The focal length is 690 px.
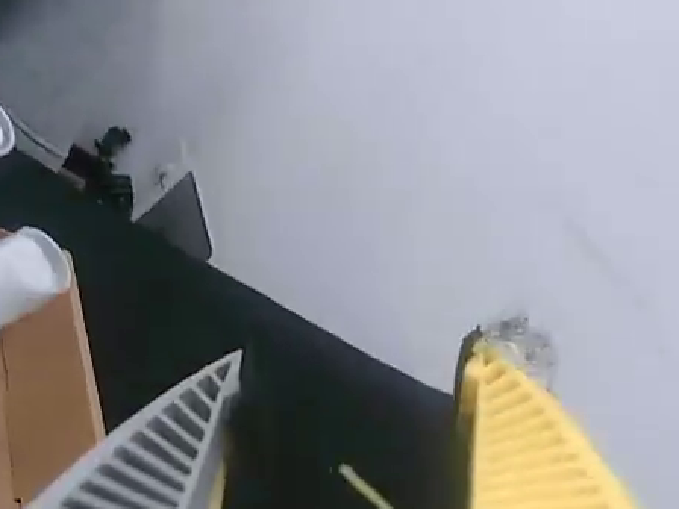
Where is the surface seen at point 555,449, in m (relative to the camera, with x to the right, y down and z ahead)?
(0.030, 0.027, 0.097)

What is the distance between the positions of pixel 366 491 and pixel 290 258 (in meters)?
0.65

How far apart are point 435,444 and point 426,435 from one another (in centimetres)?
1.3

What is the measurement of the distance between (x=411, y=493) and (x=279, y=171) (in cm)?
73.1

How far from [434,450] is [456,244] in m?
0.35

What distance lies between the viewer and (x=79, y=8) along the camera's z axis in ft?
1.81

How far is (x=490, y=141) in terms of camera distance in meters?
0.94

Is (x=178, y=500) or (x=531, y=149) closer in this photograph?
(x=178, y=500)

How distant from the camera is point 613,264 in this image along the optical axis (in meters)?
0.80

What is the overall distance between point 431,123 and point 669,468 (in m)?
0.55

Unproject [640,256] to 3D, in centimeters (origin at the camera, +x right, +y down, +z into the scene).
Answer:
(33.7, 0.3, 78.1)

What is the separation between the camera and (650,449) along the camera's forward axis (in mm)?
736

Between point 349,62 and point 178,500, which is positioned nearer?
point 178,500

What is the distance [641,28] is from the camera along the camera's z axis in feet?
2.71

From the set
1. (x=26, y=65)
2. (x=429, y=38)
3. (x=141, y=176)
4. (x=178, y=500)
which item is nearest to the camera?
(x=178, y=500)

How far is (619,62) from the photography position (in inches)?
32.96

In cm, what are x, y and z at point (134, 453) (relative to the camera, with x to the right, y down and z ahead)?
(-2.8, 2.7, 9.4)

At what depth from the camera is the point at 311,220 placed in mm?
1123

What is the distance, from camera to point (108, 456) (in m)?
0.09

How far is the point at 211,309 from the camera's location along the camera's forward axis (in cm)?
52.2

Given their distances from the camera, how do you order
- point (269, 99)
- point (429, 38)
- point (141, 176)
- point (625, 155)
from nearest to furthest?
1. point (625, 155)
2. point (429, 38)
3. point (269, 99)
4. point (141, 176)

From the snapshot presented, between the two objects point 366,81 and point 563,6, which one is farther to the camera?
point 366,81

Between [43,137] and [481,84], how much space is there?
0.61m
